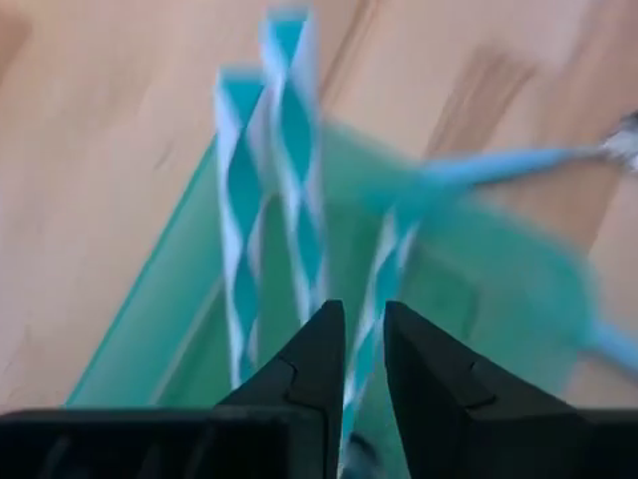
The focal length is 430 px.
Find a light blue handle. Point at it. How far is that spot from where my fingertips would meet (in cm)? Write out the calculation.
Where the fingertips would meet: at (365, 318), depth ≈ 11.0 cm
Light blue handle: at (461, 170), depth ≈ 19.0 cm
Ahead = object depth - fingertip depth = 19.0 - 11.0 = 8.0 cm
Right of the fingertips ≈ 5.0 cm
Down from the fingertips ≈ -5.1 cm
Total distance = √(ahead² + right² + down²) = √(8.0² + 5.0² + (-5.1)²) = 10.7 cm
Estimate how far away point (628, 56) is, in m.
0.201
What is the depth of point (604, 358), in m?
0.187
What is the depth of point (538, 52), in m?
0.201
